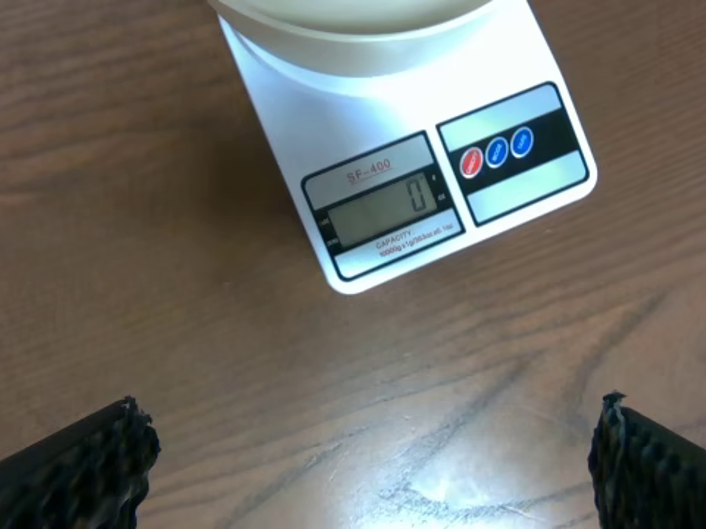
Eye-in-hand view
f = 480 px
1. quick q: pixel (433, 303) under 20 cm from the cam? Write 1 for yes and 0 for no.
0
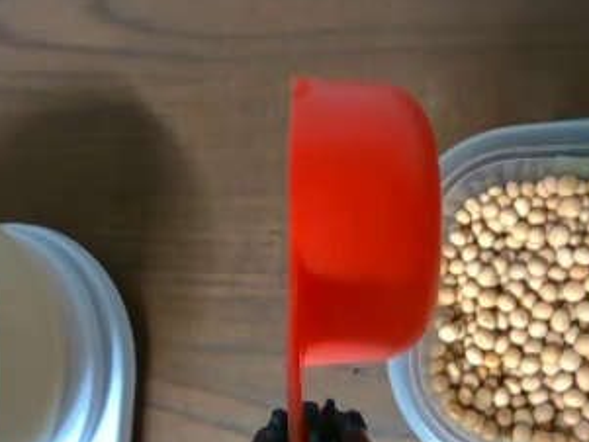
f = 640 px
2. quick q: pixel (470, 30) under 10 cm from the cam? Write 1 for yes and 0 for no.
0
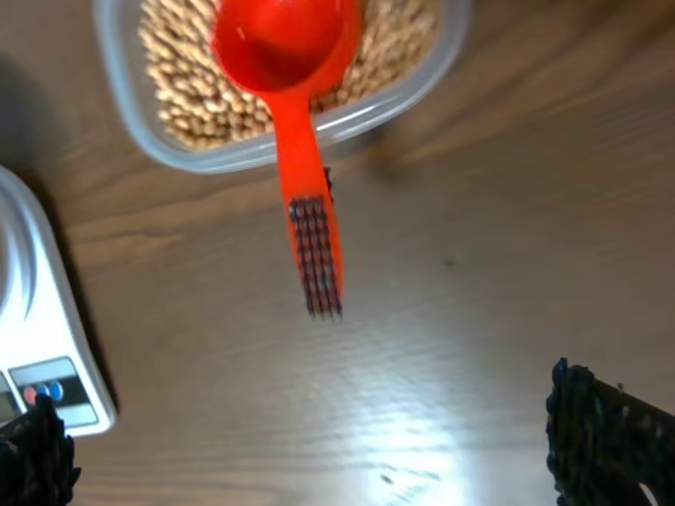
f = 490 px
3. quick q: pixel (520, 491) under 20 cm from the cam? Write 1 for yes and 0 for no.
0
